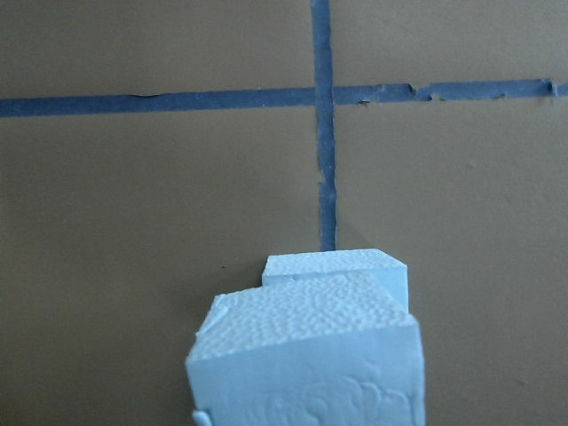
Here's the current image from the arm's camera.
[request] Tell me whether the held block near (311, 355) is closer to the camera than point (120, 391). Write 1 for yes and 0 for no.
[reply] 1
[request] Where along the depth axis is point (76, 267), counting from the camera?
[reply] 22.6cm or so.
[request] depth of point (350, 117)
[reply] It's about 22.6cm away.
[request] distance from camera to point (49, 66)?
[reply] Its depth is about 22.2cm.
[request] Depth reading at point (202, 170)?
[reply] Estimated at 22.6cm.
[request] Range to point (51, 92)?
[reply] Maybe 22.3cm.
